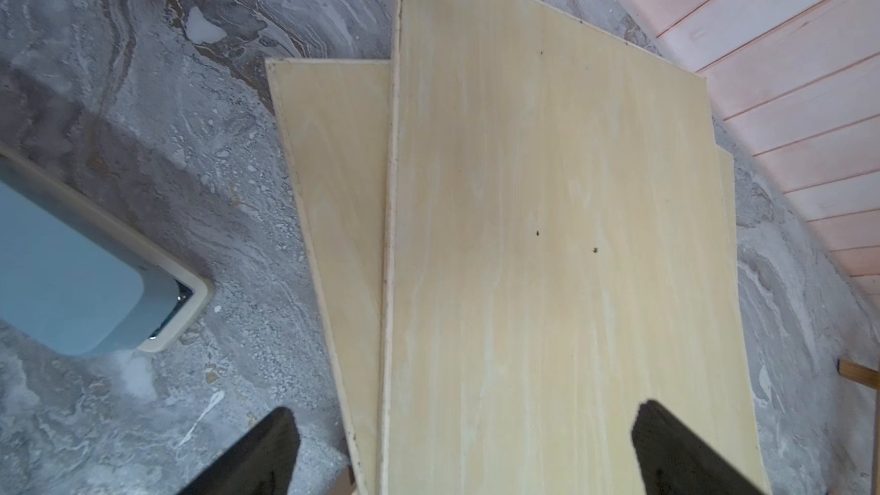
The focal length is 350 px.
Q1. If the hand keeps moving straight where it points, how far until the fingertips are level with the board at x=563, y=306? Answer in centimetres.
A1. 10.2 centimetres

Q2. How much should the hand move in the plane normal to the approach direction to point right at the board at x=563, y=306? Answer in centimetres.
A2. Right by 5.8 centimetres, then down by 4.8 centimetres

